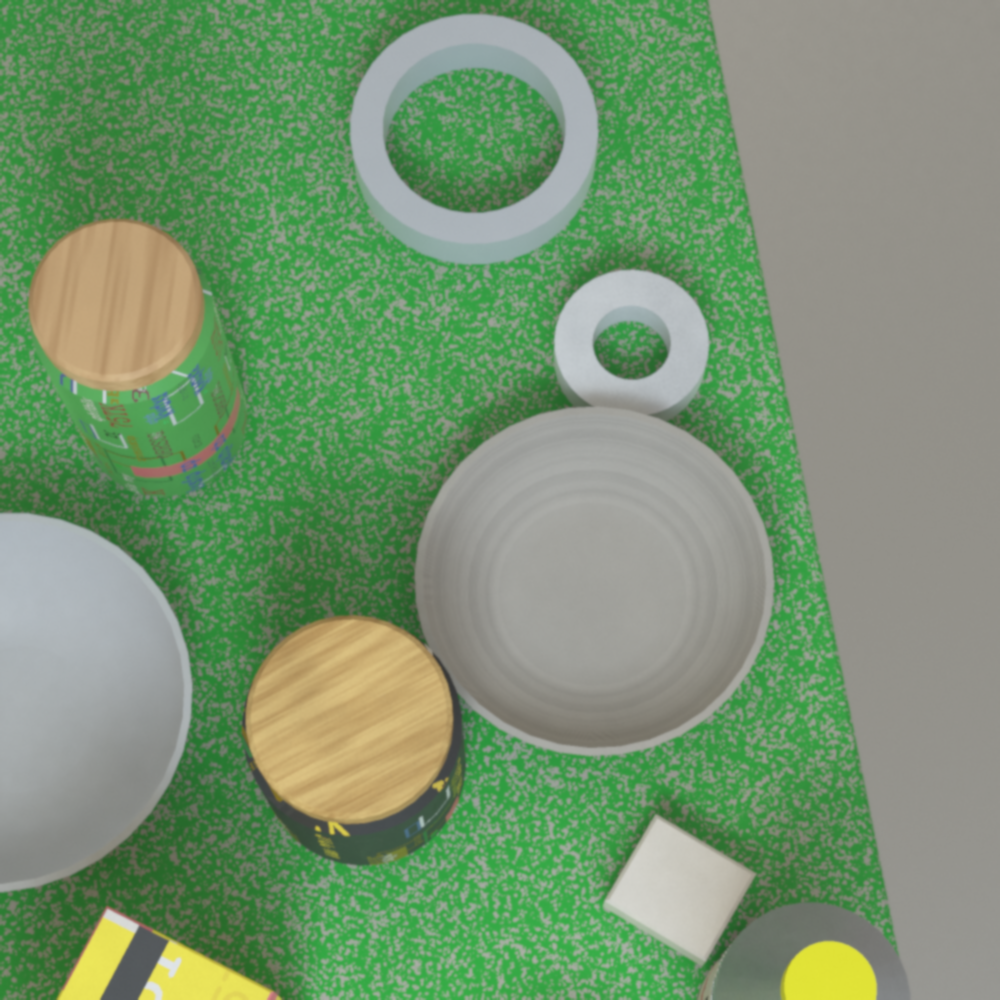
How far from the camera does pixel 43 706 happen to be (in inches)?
41.22

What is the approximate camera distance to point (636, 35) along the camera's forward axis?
1.127 m

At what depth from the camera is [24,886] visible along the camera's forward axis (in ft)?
3.236

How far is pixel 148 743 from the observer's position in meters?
1.029

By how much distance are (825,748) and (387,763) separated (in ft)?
0.665

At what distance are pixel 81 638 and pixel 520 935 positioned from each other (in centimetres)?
21.1

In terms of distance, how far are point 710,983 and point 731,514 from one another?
7.88 inches

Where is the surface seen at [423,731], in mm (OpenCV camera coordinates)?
(-27, 82, 937)

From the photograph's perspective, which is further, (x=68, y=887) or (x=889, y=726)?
(x=889, y=726)

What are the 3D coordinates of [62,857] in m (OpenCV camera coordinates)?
(-0.168, 0.137, 1.008)

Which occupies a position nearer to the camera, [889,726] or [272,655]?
[272,655]

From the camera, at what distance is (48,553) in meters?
1.039

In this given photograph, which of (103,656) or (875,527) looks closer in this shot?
(103,656)

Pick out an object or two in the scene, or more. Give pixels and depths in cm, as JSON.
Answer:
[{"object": "block", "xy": [679, 890], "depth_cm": 101.0}, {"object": "bowl", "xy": [594, 581], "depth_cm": 106.0}]

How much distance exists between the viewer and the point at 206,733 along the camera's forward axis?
104.8 cm

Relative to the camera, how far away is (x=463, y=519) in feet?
3.454

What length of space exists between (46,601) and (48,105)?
8.64 inches

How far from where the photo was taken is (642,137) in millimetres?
1115
